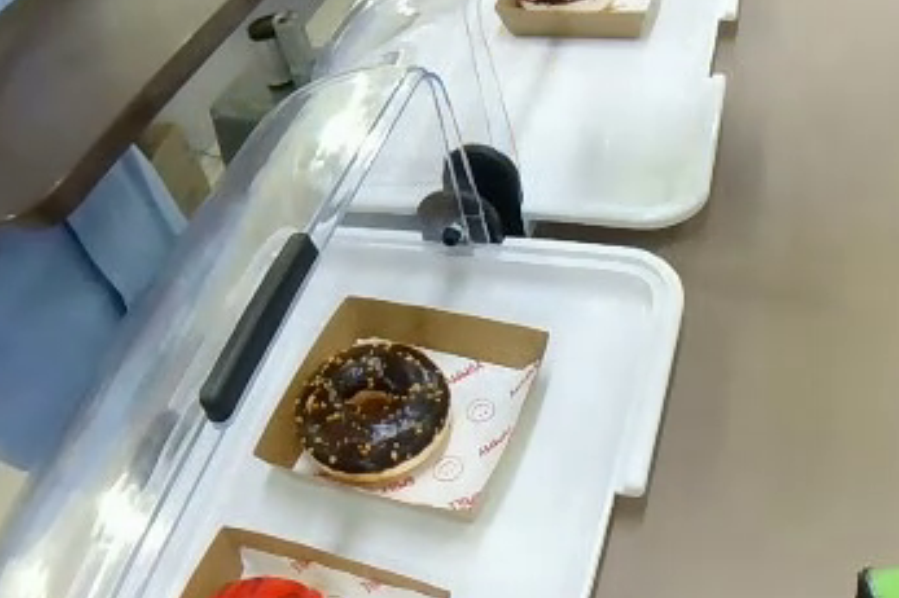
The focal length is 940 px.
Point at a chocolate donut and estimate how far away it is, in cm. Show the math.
Pixel: (374, 405)
Edge pixels: (296, 412), (446, 412)
Apparent size = 446 - 296 = 150 px
Real size ≈ 8.9 cm
Distance = focal length · real size / apparent size = 940 · 8.9 / 150 = 55.8 cm
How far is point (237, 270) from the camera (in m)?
0.396
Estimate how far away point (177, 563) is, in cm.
51.1
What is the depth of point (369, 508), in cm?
52.5
